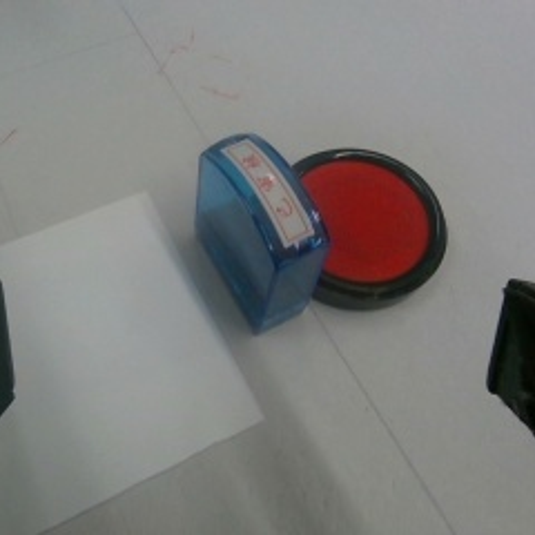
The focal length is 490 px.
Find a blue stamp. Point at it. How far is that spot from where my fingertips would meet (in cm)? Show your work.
Where the fingertips would meet: at (242, 304), depth ≈ 11.2 cm
Blue stamp: at (264, 230), depth ≈ 13.6 cm
Ahead = object depth - fingertip depth = 13.6 - 11.2 = 2.4 cm
Right of the fingertips ≈ 0.8 cm
Down from the fingertips ≈ -1.9 cm
Straight-line distance = sqrt(ahead^2 + right^2 + down^2) = sqrt(2.4^2 + 0.8^2 + (-1.9)^2) = 3.2 cm
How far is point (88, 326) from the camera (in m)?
0.180
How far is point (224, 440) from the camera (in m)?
0.162
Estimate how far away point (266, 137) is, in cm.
22.1
